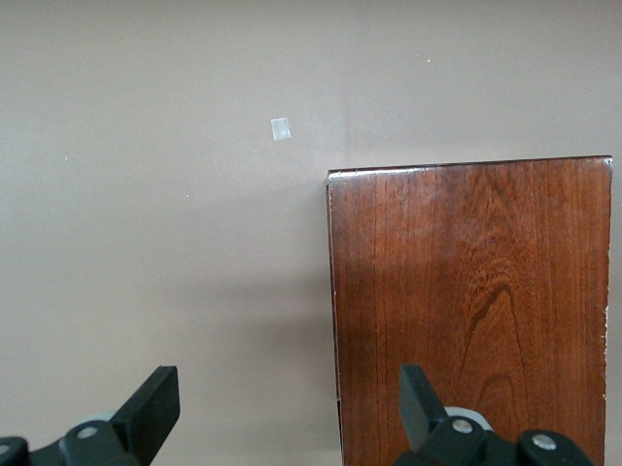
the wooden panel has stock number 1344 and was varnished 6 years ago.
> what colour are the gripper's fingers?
black
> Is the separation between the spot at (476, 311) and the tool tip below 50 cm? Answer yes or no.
Yes.
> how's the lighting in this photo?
it's fairly soft and a bit dim, with faint shadows on the wall.
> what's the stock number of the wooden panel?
the wooden panel's stock number is 1344.
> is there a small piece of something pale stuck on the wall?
yes, there is
